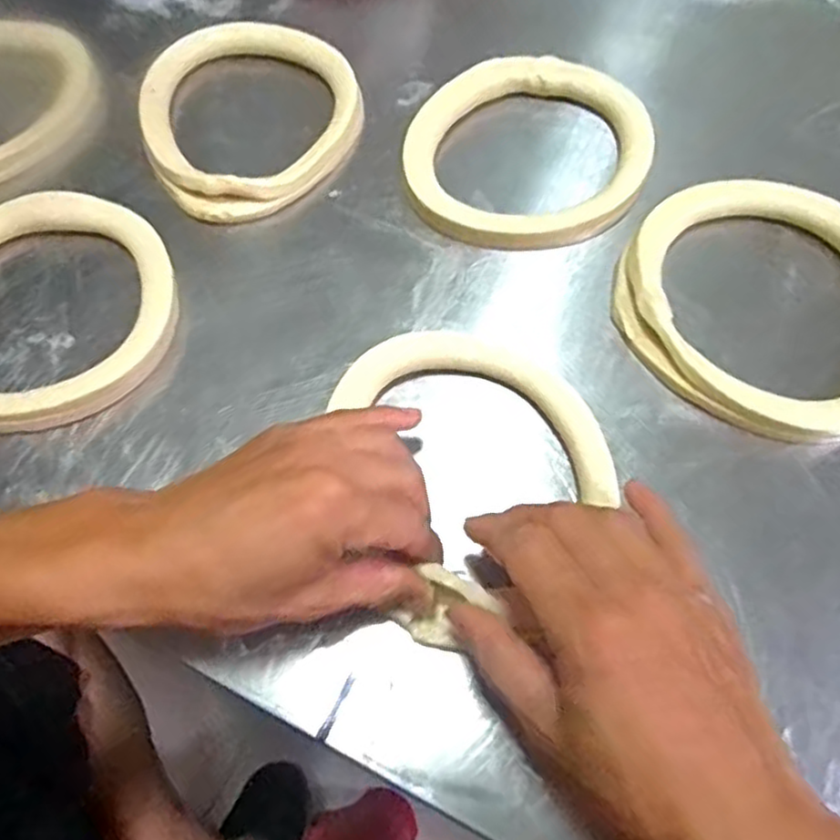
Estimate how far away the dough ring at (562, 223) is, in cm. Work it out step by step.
Endpoints: (401, 152), (654, 152)
Physical span: about 16.7 cm
Span in pixels = 654 - 401 = 253 px
Focal length: about 700 px
Depth = focal length * physical span / span in pixels = 700 * 16.7 / 253 = 46.2 cm
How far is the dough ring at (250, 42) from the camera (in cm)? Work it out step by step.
Endpoints: (139, 122), (363, 122)
Physical span: about 15.6 cm
Span in pixels = 363 - 139 = 224 px
Depth = focal length * physical span / span in pixels = 700 * 15.6 / 224 = 48.8 cm
